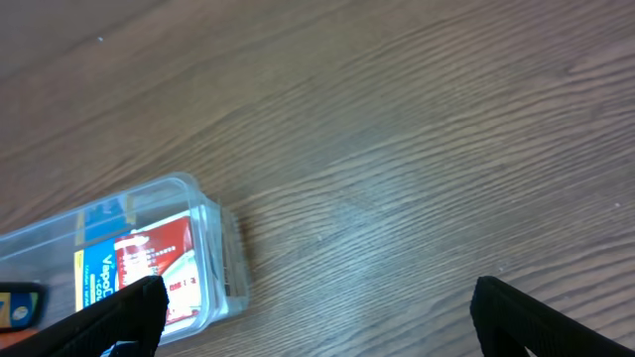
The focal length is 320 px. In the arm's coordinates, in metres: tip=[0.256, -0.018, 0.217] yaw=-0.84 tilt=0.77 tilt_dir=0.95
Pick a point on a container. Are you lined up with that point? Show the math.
Container: pixel (155, 229)
Going straight down, the gripper lands at: (364, 288)
Error right in the image ≈ -0.188 m
Error up in the image ≈ 0.051 m
Image right, in the arm's axes = (cos(yaw), sin(yaw)) = (cos(-0.84), sin(-0.84)) = (0.667, -0.745)
Image up, in the arm's axes = (-sin(yaw), cos(yaw)) = (0.745, 0.667)
Move = error right × image right + error up × image up = -0.188 × (0.667, -0.745) + 0.051 × (0.745, 0.667) = (-0.087, 0.174) m
Goal = tip + move = (0.256, -0.018) + (-0.087, 0.174) = (0.169, 0.156) m
Distance to move = √((-0.087)² + 0.174²) = 0.195 m
Lined up (within 0.02 m)? 0.195 ≥ 0.02, so no
